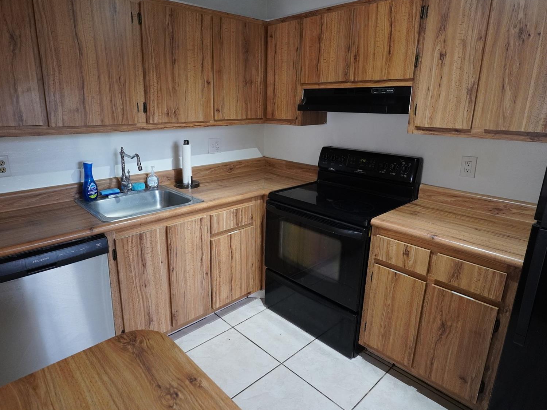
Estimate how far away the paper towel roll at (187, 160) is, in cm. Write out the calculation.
Edge pixels: (185, 139), (187, 185)
True span ≈ 34.5 cm
Apparent span = √((187 − 185)² + (185 − 139)²) = 46 px
Focal length ≈ 330 px
Depth = focal length × true span ÷ apparent span = 330 × 34.5 ÷ 46 = 247.5 cm
